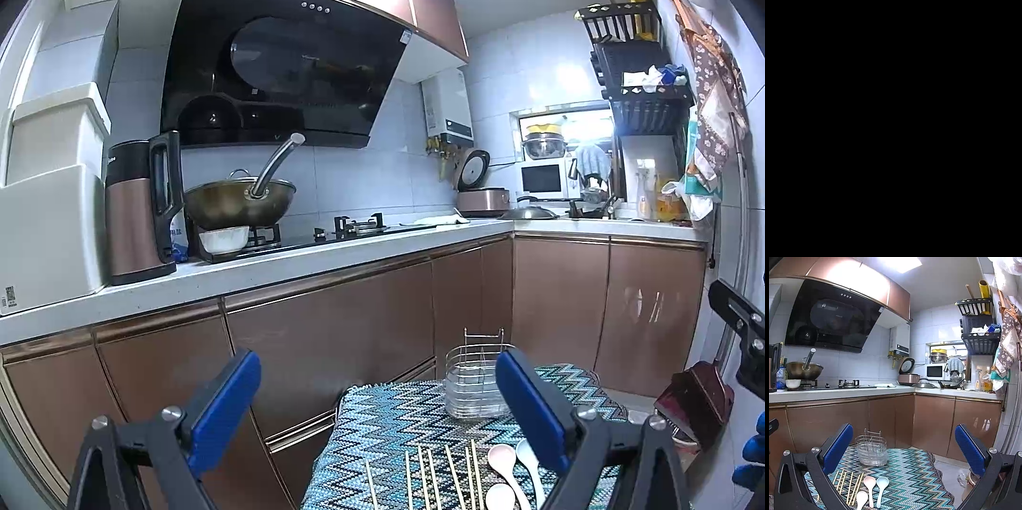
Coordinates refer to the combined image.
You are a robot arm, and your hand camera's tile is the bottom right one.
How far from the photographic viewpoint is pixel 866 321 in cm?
108.2

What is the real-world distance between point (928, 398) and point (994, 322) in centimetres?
111.1

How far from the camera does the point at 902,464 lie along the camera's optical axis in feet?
1.606

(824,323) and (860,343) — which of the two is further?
(860,343)

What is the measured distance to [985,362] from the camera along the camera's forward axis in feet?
3.951

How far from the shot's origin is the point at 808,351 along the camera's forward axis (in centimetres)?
92.2

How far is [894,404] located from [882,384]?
0.817ft

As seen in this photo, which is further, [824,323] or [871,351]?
[871,351]

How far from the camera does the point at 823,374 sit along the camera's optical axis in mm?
1077

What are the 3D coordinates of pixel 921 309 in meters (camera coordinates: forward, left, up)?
(1.845, -0.447, 1.361)

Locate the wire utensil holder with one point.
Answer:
(872, 451)

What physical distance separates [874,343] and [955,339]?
1.162 meters

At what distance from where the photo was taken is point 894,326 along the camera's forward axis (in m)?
1.624

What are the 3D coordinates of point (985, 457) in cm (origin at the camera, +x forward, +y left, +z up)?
(5.5, -6.4, -5.3)

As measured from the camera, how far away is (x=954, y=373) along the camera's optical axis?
1342 millimetres

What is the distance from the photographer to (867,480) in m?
0.347

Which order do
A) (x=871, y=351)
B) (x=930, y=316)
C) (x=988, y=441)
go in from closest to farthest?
(x=988, y=441) < (x=871, y=351) < (x=930, y=316)

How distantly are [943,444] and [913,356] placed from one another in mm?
1412
